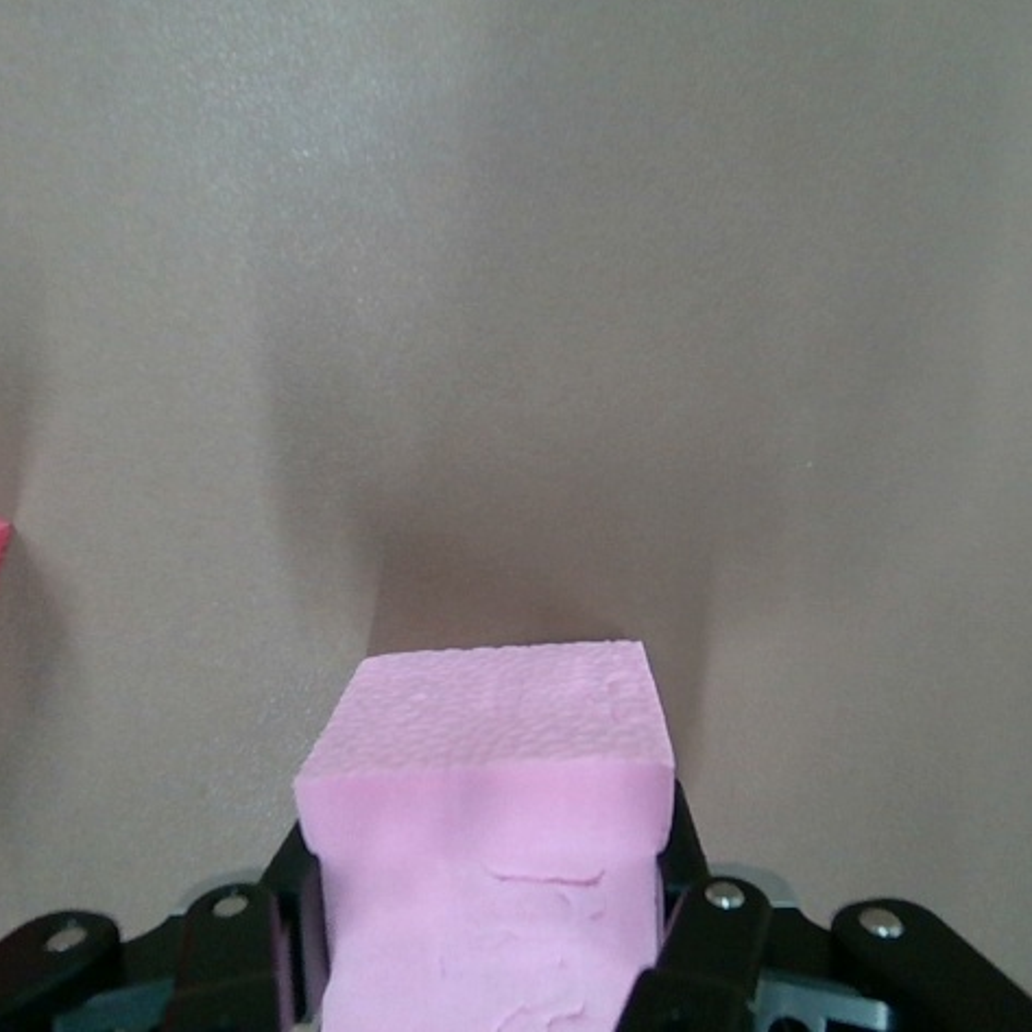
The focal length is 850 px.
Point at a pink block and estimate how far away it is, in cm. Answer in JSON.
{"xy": [485, 790], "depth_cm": 11.6}
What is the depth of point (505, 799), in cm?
11.6
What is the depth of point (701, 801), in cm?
18.9
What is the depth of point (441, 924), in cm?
11.8
